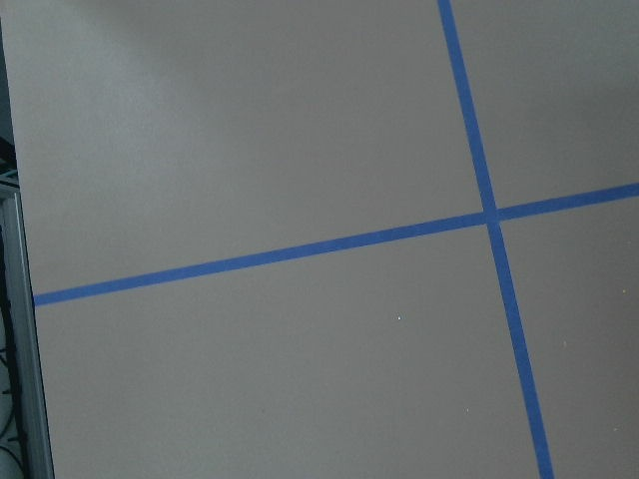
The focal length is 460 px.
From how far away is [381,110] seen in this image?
38.4 centimetres

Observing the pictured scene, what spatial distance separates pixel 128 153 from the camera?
0.41m

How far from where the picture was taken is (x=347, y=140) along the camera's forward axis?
38.6 centimetres

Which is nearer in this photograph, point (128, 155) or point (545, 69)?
point (545, 69)

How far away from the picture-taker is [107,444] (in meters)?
0.40

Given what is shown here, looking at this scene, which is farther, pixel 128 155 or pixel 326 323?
pixel 128 155

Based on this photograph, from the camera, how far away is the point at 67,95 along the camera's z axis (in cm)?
42.1

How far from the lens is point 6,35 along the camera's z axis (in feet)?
1.42

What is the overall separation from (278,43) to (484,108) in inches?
7.16

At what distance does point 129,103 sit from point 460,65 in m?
0.29

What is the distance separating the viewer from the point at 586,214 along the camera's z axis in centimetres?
36.0

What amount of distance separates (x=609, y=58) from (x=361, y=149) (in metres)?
0.21

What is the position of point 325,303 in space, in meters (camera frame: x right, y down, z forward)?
(0.005, 0.051, 0.381)

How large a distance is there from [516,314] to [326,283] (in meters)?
0.15

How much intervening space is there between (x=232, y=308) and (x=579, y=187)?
0.29 m

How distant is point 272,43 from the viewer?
39.9 centimetres

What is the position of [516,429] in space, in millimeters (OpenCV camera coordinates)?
(152, 145, 357)

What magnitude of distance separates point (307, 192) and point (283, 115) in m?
0.07

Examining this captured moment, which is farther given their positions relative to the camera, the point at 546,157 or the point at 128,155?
the point at 128,155

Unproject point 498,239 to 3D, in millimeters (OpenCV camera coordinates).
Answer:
(142, -1, 367)

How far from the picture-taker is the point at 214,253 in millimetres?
395
